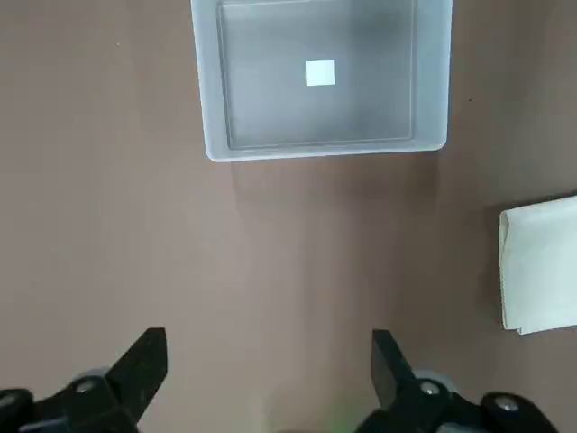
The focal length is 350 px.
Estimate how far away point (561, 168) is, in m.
0.563
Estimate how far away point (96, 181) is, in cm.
57.7
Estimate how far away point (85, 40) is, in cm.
53.1
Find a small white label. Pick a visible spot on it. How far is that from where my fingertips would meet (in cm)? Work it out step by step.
Where the fingertips would meet: pixel (271, 335), depth: about 15.6 cm
Small white label: pixel (319, 71), depth: about 53.9 cm
Forward = object depth - fingertip depth = 53.9 - 15.6 = 38.3 cm
Right of the fingertips: about 5.4 cm
Down from the fingertips: about -28.2 cm
Total distance = sqrt(forward^2 + right^2 + down^2) = sqrt(38.3^2 + 5.4^2 + (-28.2)^2) = 47.9 cm
